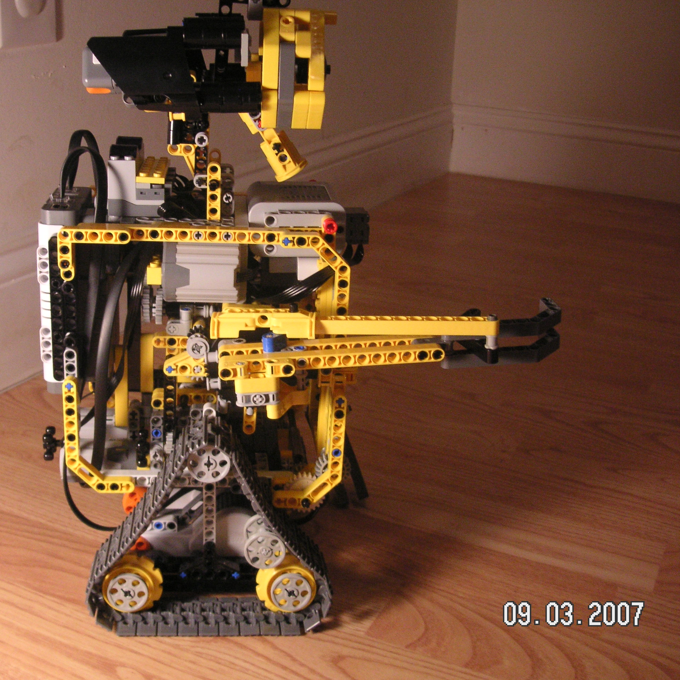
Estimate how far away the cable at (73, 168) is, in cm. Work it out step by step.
Edges: (74, 131), (72, 186)
True span ≈ 3.4 cm
Apparent span = √((74 − 72)² + (186 − 131)²) = 55 px
Focal length ≈ 970 px
Distance = focal length × true span ÷ apparent span = 970 × 3.4 ÷ 55 = 60.0 cm
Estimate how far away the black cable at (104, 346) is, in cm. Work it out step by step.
Edges: (129, 251), (94, 421)
True span ≈ 10.7 cm
Apparent span = √((129 − 94)² + (421 − 251)²) = 174 px
Distance = focal length × true span ÷ apparent span = 970 × 10.7 ÷ 174 = 59.6 cm
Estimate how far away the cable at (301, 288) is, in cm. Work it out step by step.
Edges: (263, 303), (332, 268)
True span ≈ 4.6 cm
Apparent span = √((332 − 263)² + (303 − 268)²) = 77 px
Distance = focal length × true span ÷ apparent span = 970 × 4.6 ÷ 77 = 57.9 cm
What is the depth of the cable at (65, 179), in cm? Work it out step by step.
Edges: (95, 148), (95, 222)
True span ≈ 4.3 cm
Apparent span = 222 − 148 = 74 px
Distance = focal length × true span ÷ apparent span = 970 × 4.3 ÷ 74 = 56.4 cm
